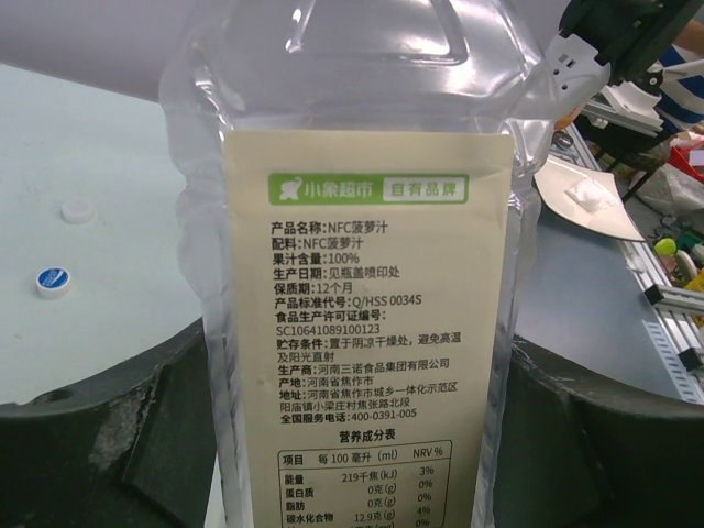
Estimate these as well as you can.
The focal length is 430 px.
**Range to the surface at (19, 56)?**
65.4 centimetres

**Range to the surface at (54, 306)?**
42.1 centimetres

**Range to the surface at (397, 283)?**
8.6 centimetres

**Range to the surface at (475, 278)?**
8.8 centimetres

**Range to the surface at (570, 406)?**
7.7 centimetres

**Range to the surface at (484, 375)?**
9.6 centimetres

